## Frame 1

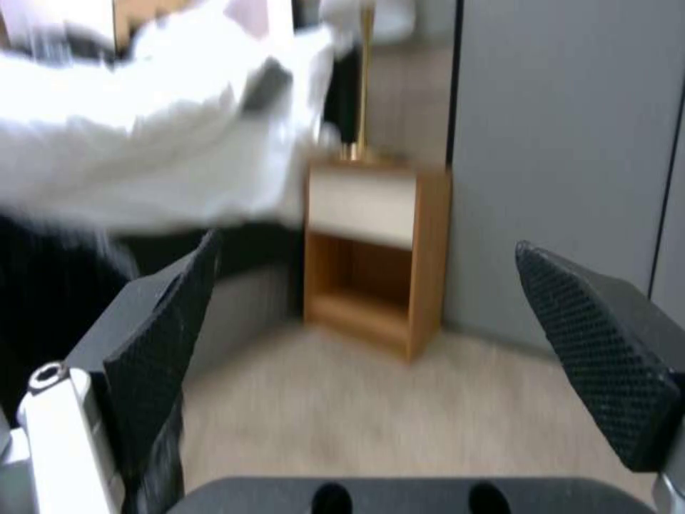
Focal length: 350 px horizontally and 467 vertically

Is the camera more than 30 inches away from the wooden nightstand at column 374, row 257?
yes
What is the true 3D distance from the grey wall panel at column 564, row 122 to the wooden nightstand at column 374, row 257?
They're about 26.5 inches apart.
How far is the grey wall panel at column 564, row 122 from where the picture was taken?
Depth: 38.1 inches.
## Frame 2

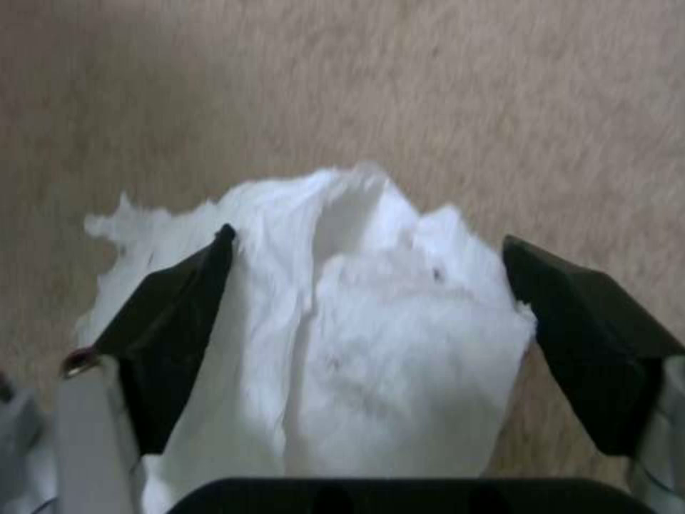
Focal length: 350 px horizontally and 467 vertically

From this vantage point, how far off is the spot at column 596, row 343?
I'd say 3.2 inches.
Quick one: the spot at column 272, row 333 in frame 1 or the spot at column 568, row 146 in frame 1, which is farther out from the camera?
The spot at column 272, row 333 in frame 1 is the more distant one.
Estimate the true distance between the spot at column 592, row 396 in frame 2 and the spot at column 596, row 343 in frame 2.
~0.4 inches
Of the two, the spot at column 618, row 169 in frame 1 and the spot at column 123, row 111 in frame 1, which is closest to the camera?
The spot at column 123, row 111 in frame 1 is closer to the camera.
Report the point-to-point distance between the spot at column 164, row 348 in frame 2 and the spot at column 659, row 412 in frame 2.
Somewhere around 4.3 inches.
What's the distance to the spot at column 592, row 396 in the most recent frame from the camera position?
Somewhere near 3.3 inches.
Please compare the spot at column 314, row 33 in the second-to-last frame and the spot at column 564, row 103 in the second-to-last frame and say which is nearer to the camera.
The closer one is the spot at column 564, row 103 in the second-to-last frame.
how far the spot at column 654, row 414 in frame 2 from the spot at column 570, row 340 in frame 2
I get 0.8 inches.
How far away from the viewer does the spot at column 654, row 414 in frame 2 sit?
It's 2.8 inches away.
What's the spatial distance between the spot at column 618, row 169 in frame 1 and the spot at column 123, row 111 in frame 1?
Just about 46.5 inches.
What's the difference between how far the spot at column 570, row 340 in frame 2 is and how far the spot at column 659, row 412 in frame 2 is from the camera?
The spot at column 570, row 340 in frame 2 is 0.8 inches farther back.
